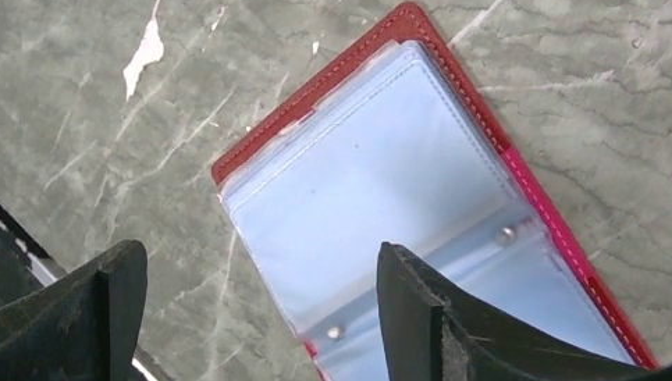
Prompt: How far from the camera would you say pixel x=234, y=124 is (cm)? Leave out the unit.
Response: 24.1

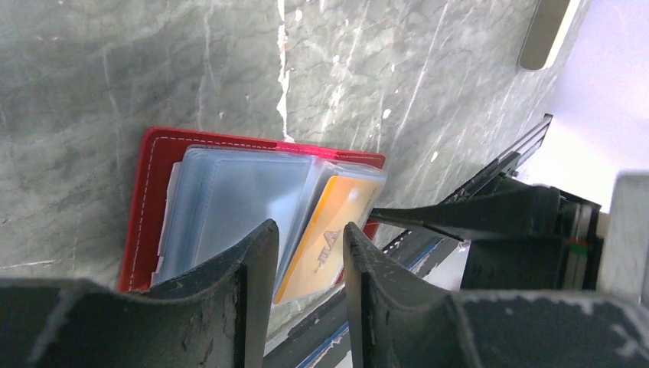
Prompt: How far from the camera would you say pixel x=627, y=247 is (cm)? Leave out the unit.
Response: 9.1

